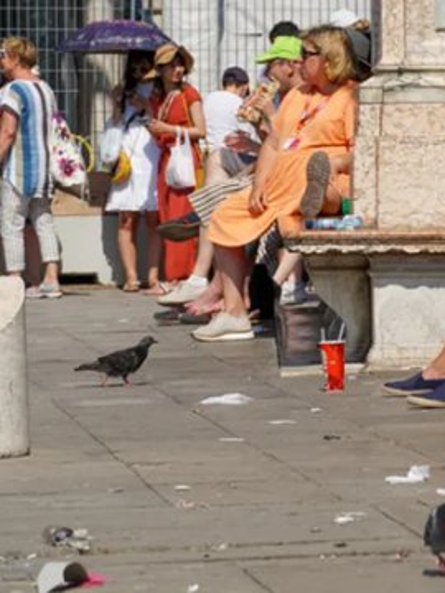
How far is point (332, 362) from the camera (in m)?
12.266
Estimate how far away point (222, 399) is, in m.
12.016
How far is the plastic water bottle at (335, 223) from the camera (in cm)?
1331.2
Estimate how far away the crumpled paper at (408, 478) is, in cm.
927.3
